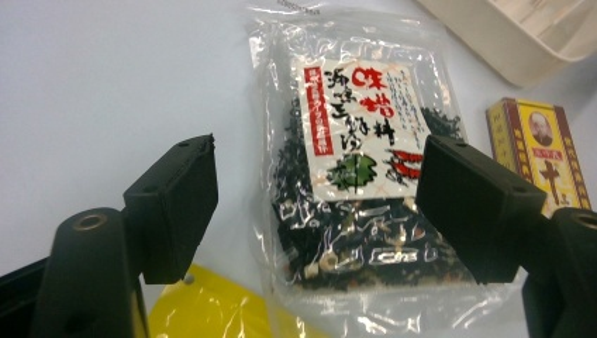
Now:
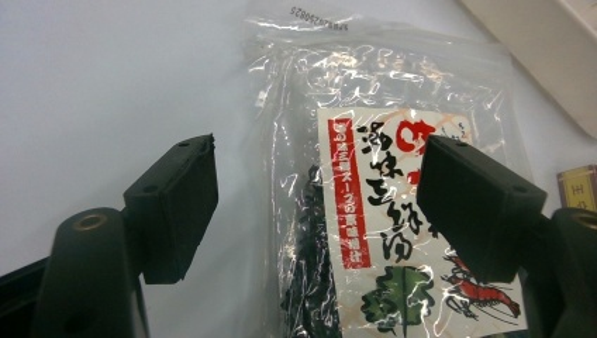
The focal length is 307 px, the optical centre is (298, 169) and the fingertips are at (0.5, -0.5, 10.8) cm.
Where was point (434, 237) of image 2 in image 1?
[378, 137]
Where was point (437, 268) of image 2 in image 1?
[379, 155]
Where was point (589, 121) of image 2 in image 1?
[508, 72]
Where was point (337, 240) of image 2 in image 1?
[310, 139]
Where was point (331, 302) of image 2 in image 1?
[306, 174]
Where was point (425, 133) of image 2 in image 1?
[374, 75]
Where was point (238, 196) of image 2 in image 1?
[243, 118]
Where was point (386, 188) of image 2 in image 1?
[344, 108]
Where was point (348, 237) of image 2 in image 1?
[318, 137]
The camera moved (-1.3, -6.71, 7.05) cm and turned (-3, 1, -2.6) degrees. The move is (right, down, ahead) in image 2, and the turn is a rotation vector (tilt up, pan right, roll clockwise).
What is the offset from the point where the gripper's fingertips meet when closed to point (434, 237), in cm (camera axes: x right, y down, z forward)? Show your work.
Same point in image 1: (378, 137)
Lens distortion: small
Corrected for the turn = (378, 137) rotated by (3, -1, 2.6) degrees = (375, 124)
Shift in y = 124 - 237 = -113 px
Pixels from centre = 124 - 169 = -45 px
Depth = (focal length · move down - pixels from centre · move ahead) / shift = (307 · (-6.71) - (-45) · 7.05) / (-113) = (-2059.97 - (-317.25)) / (-113) = -1742.72 / (-113) = 15.4 cm
Right of the camera = (x - centre x) · depth / focal length = (434 - 298) · 15.4 / 307 = 6.8 cm
Down from the camera = (y - centre y) · depth / focal length = (237 - 169) · 15.4 / 307 = 3.4 cm
Offset = (right, down, depth) - fingertips = (6.8, 3.4, 15.4) - (0.5, -0.5, 10.8) = (6.3, 3.9, 4.6) cm
Between the fingers? no
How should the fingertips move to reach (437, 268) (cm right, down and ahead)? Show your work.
Same point in image 1: (379, 155)
Lens distortion: small
Corrected for the turn = (379, 155) rotated by (3, -1, 2.6) degrees = (374, 143)
Shift in y = 143 - 268 = -125 px
Pixels from centre = 143 - 169 = -26 px
Depth = (focal length · move down - pixels from centre · move ahead) / shift = (307 · (-6.71) - (-26) · 7.05) / (-125) = (-2059.97 - (-183.3)) / (-125) = -1876.67 / (-125) = 15.0 cm
Right of the camera = (x - centre x) · depth / focal length = (437 - 298) · 15.0 / 307 = 6.8 cm
Down from the camera = (y - centre y) · depth / focal length = (268 - 169) · 15.0 / 307 = 4.8 cm
Offset = (right, down, depth) - fingertips = (6.8, 4.8, 15.0) - (0.5, -0.5, 10.8) = (6.3, 5.3, 4.2) cm
Between the fingers? no
